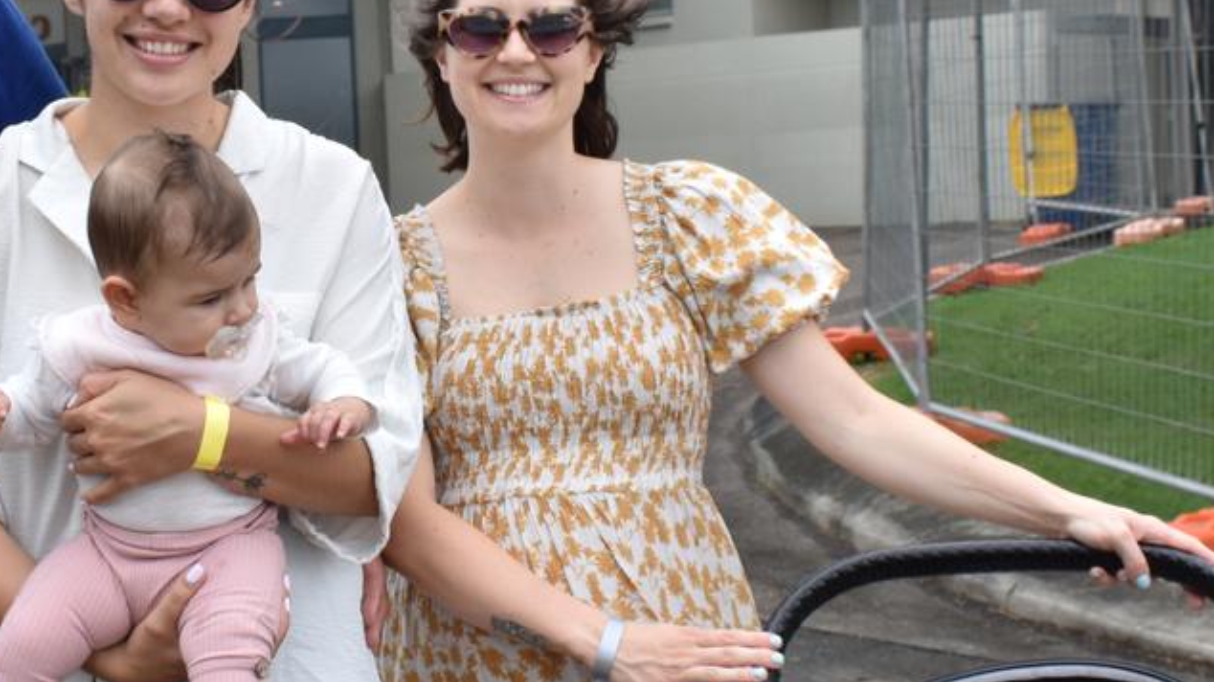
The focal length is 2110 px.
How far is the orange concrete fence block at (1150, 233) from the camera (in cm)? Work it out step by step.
Edge pixels: (1112, 237), (1187, 222)
Physical size ≈ 31.7 cm
Apparent size = √((1187 - 1112)² + (237 - 222)²) = 76 px
Depth = focal length × physical size / apparent size = 2110 × 31.7 / 76 = 880.1 cm
